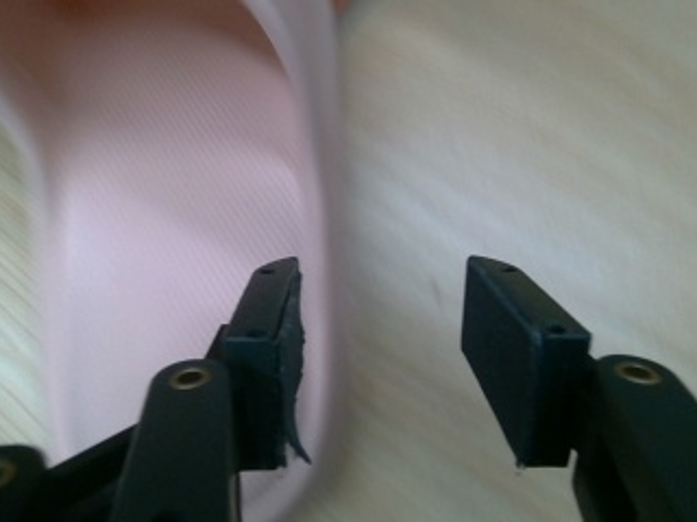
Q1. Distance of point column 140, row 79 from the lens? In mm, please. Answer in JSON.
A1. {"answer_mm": 190}

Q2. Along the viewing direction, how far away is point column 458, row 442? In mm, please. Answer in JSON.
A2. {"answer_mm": 156}

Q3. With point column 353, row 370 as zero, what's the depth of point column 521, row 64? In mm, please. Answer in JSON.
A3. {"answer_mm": 38}

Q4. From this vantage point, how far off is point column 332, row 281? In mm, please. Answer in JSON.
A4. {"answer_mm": 170}

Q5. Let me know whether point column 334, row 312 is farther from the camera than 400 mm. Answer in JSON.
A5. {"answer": false}

